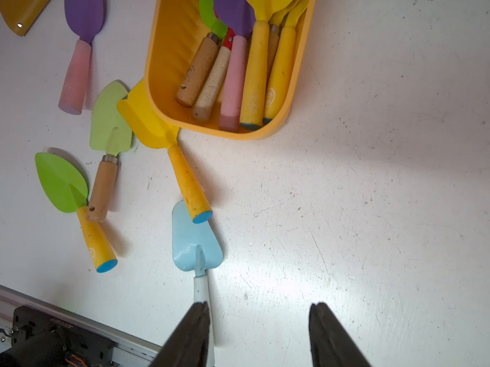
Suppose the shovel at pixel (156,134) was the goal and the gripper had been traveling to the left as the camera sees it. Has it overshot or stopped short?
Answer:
Stopped short
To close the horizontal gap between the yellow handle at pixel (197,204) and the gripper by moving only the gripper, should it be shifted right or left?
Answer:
Left
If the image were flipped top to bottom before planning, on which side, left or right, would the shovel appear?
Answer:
Left
